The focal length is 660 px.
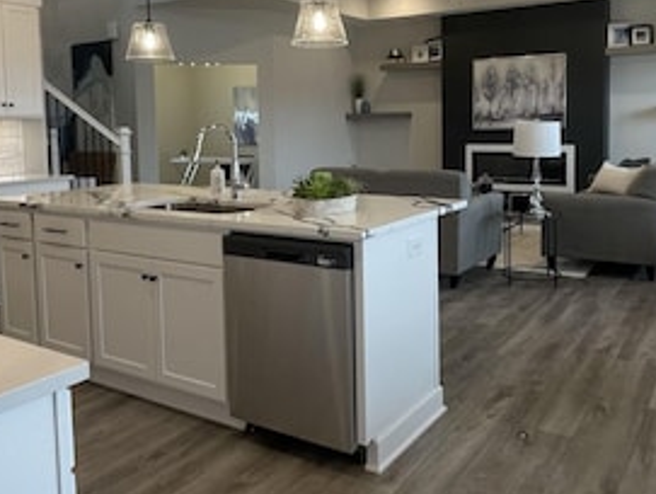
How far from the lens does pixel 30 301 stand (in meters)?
3.50

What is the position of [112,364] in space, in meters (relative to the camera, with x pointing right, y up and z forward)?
(-0.98, -0.51, 3.21)

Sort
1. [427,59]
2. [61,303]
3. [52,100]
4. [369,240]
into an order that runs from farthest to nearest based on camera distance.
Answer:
[427,59], [52,100], [61,303], [369,240]

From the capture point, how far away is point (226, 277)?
2662mm

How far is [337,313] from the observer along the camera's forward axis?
7.84 feet

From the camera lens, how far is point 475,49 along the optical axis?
8035 millimetres

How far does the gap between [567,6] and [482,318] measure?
4.90m

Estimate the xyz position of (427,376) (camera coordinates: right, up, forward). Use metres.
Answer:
(0.43, -0.52, 2.85)

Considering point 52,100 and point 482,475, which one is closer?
point 482,475

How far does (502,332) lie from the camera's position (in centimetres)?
394

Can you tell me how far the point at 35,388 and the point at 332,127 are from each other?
8.16 meters

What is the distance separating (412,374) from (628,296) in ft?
8.47

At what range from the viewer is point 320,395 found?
2518 mm

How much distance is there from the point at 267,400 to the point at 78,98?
7026mm

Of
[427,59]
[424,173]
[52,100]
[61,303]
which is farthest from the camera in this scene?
[427,59]

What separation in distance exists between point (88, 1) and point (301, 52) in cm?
274

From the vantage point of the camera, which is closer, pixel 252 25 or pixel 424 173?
pixel 424 173

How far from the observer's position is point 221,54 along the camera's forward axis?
7.91 m

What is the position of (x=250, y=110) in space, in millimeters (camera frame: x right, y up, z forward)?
(-1071, 2002, 9343)

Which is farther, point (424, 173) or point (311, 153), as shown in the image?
point (311, 153)

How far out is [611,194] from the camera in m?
5.14

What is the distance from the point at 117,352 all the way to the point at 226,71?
7.44m

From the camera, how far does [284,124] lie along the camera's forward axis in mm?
8177
